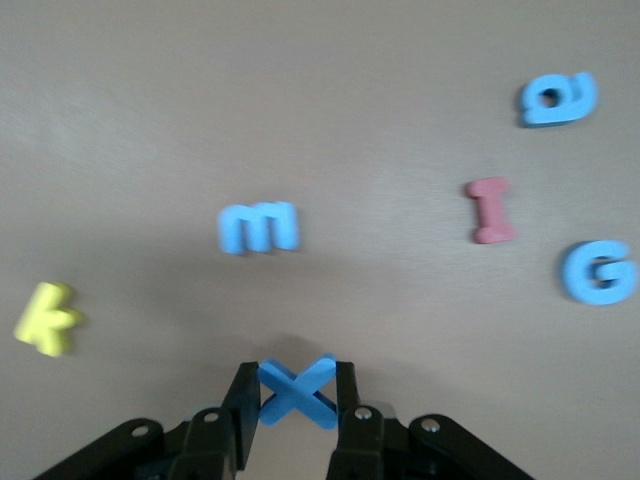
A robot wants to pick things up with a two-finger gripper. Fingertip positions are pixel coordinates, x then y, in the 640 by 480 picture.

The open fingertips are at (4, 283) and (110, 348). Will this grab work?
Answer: Yes

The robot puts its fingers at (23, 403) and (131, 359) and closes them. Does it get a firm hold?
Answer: No

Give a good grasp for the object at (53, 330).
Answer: [[21, 298], [93, 336]]

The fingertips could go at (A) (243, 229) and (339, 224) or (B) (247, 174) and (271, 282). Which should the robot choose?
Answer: B

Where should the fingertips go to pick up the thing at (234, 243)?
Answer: [[257, 183], [263, 273]]

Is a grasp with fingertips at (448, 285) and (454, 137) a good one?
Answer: No

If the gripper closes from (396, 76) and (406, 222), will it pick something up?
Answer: No

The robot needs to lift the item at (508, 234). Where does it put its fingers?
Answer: [[464, 143], [511, 279]]

